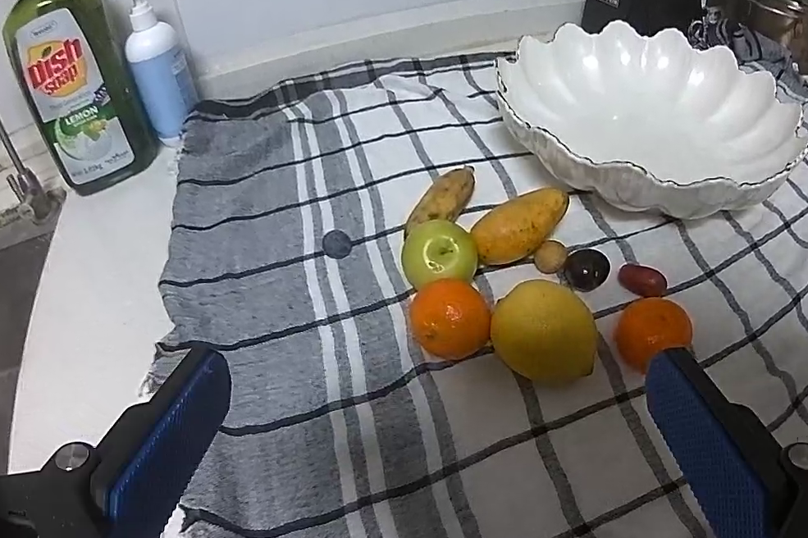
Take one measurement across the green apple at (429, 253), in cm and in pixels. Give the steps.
Actual size ≈ 4.7 cm
Endpoints: (401, 258), (476, 246)
Size in the image = sqrt((476 - 401)^2 + (258 - 246)^2) = 76 px
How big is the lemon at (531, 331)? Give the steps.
Actual size ≈ 5.7 cm
Endpoints: (490, 331), (595, 331)
Size in the image = 595 - 490 = 105 px
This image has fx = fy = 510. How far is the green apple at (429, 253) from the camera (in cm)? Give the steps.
Distance = focal length * actual size / size in the image = 510 * 4.7 / 76 = 31.5 cm
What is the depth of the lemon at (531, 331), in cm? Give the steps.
Distance = focal length * actual size / size in the image = 510 * 5.7 / 105 = 27.7 cm
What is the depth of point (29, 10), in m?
0.321
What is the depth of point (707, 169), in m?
0.406
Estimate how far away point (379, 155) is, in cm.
46.0
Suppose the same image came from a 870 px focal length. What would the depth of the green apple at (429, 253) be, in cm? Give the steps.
Distance = focal length * actual size / size in the image = 870 * 4.7 / 76 = 53.8 cm
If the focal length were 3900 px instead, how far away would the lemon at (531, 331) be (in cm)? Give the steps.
Distance = focal length * actual size / size in the image = 3900 * 5.7 / 105 = 211.7 cm
